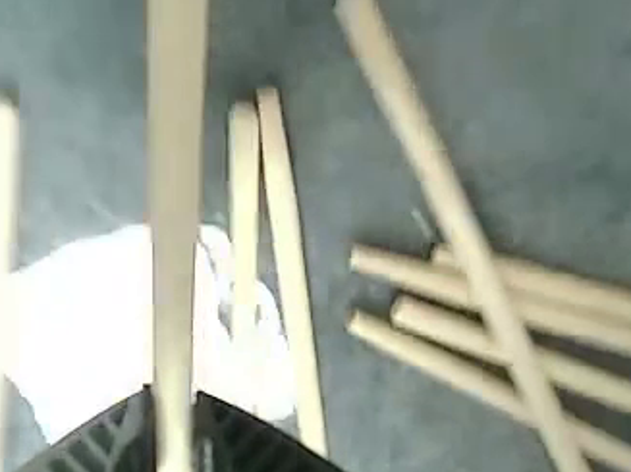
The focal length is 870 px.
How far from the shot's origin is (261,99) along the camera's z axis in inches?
6.71

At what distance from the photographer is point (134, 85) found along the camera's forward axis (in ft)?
0.55

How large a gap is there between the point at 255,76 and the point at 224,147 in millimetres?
16

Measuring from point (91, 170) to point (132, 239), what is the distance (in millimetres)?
17

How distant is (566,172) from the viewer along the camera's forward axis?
184 mm

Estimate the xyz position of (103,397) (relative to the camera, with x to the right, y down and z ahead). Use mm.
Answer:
(-48, 37, 193)

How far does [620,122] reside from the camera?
7.12 inches

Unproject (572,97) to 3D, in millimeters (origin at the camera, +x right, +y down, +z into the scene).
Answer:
(50, -27, 178)

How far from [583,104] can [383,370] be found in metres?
0.07

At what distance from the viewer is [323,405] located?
0.655 feet

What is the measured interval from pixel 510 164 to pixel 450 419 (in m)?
0.06

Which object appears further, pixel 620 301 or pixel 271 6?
pixel 620 301

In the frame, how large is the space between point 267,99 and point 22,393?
0.09 meters

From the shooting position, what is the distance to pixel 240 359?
0.19 metres

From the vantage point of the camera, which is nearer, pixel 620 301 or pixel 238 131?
pixel 238 131

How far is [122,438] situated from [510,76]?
106 mm

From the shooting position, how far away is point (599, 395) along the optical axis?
20.2 cm

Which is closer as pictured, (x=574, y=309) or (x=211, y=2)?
(x=211, y=2)

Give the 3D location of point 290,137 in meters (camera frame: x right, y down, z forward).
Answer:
(-0.005, -0.020, 0.176)

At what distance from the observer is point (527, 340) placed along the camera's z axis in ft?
0.64

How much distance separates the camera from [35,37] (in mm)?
163
